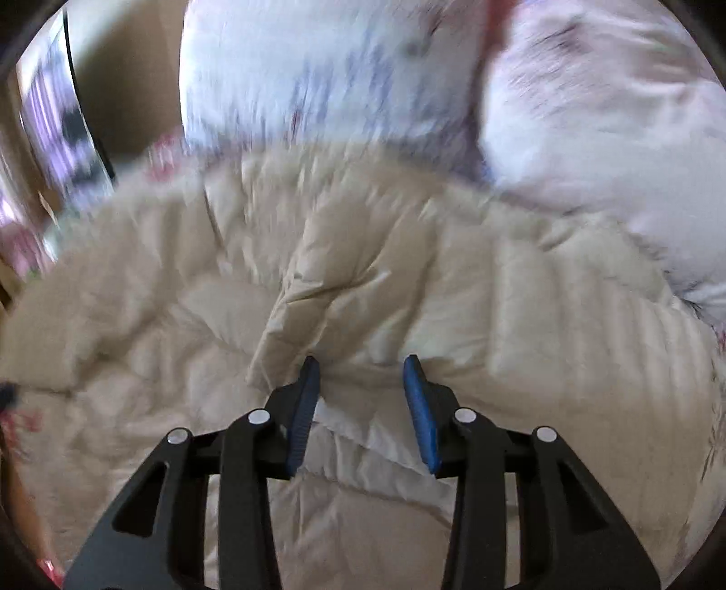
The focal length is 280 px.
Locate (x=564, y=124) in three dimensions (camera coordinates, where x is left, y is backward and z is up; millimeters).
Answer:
(-166, -149, 141)

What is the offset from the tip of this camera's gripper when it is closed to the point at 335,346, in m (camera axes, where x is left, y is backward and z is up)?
(0.014, -0.008, 0.012)

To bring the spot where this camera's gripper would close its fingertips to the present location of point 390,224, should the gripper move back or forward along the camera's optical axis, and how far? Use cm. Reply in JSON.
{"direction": "forward", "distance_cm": 5.1}

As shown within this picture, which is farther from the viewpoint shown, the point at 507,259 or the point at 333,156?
the point at 333,156

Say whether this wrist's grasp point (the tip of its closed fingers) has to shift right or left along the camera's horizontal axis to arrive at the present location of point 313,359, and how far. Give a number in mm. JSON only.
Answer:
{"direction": "left", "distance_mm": 22}

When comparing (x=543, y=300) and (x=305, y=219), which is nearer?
(x=543, y=300)

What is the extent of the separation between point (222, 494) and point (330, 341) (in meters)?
0.096

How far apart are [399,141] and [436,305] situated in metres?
0.171

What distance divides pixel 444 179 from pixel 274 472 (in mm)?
238

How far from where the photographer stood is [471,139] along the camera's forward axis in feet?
0.717

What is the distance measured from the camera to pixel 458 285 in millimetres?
156

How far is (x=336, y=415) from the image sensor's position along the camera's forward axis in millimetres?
120

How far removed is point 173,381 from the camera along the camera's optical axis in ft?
0.423

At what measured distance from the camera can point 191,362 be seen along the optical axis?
0.136 m

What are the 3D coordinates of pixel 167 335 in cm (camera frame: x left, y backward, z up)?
(12.3, -14.5, -2.4)

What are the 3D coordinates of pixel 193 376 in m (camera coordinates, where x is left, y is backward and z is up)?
(0.094, -0.131, -0.045)

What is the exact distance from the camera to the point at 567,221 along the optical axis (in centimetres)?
18.2

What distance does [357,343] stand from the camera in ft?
0.454

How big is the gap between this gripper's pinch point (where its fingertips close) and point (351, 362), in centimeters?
0.9

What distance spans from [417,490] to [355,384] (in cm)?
6.0

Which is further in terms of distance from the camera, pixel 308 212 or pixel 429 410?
pixel 308 212

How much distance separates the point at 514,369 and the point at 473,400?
0.089 ft

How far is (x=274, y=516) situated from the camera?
9.1 centimetres

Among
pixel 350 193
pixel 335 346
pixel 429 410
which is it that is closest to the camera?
pixel 429 410

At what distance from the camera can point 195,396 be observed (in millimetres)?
124

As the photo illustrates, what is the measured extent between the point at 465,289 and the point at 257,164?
19.9cm

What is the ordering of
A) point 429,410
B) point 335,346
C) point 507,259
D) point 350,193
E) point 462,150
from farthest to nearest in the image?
point 462,150
point 350,193
point 507,259
point 335,346
point 429,410
